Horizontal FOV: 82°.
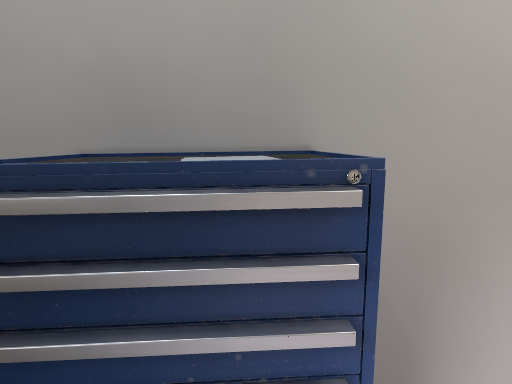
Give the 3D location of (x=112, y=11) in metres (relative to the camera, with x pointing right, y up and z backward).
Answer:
(-0.391, 0.492, -0.804)

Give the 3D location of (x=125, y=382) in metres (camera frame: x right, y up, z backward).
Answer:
(-0.210, -0.307, -0.475)

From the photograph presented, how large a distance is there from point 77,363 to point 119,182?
30.0 cm

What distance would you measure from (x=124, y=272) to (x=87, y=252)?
7.5 centimetres

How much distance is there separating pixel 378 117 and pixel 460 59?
29.1 cm

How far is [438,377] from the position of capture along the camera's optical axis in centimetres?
105.1

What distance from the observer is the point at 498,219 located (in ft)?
3.161

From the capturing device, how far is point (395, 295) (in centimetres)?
98.9

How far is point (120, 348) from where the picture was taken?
0.428 metres

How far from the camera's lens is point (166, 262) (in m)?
0.442

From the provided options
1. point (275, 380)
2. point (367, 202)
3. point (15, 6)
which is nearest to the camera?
point (367, 202)

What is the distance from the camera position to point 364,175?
44.0 centimetres

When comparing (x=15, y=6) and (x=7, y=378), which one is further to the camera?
(x=15, y=6)

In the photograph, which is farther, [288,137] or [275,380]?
[288,137]

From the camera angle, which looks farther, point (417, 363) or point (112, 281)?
point (417, 363)

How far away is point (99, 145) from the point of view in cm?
86.0

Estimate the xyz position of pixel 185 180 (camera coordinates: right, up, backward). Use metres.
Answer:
(-0.102, 0.017, -0.427)

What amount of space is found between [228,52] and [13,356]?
802mm

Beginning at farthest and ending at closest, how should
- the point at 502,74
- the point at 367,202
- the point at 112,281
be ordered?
the point at 502,74, the point at 367,202, the point at 112,281

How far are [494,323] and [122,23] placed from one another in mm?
1526

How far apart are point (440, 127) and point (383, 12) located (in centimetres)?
37.9

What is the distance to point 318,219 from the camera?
1.469 feet

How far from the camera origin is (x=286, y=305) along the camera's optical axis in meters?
0.468
